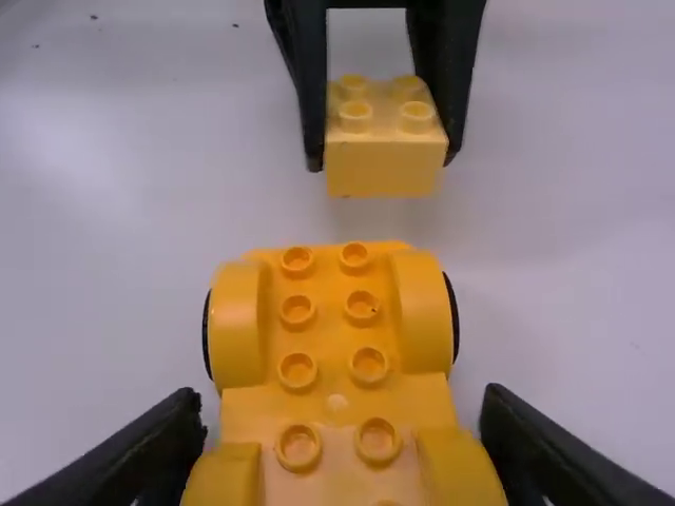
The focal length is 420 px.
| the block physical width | 32 millimetres |
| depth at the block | 110 millimetres |
